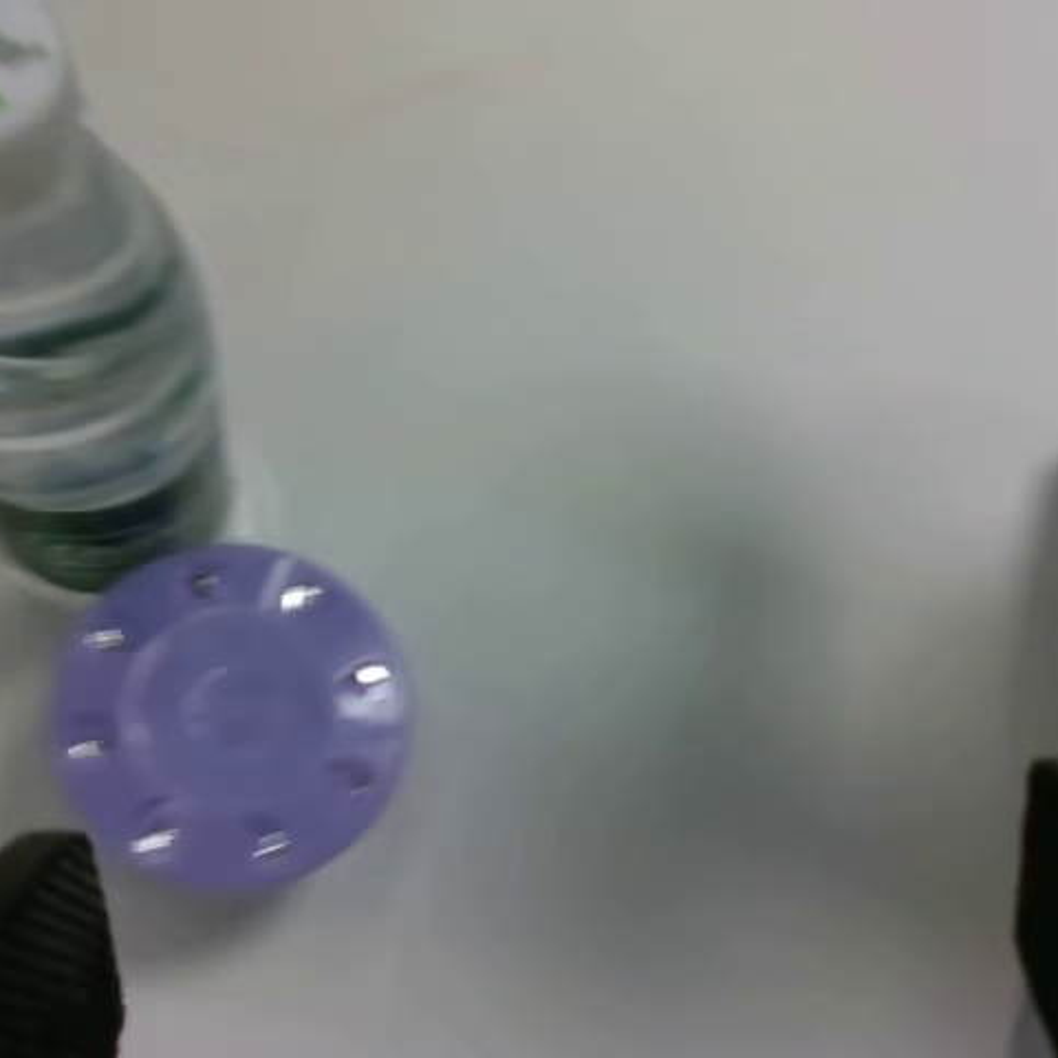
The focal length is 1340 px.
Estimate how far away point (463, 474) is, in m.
0.36
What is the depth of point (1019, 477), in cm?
40.3
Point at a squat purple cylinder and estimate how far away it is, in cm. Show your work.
Pixel: (225, 715)
Endpoints: (69, 799), (389, 639)
Size in the image = sqrt((389 - 69)^2 + (799 - 639)^2) = 358 px
True size ≈ 7.1 cm
Distance from the camera = focal length * true size / size in the image = 1340 * 7.1 / 358 = 26.6 cm
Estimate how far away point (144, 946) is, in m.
0.31
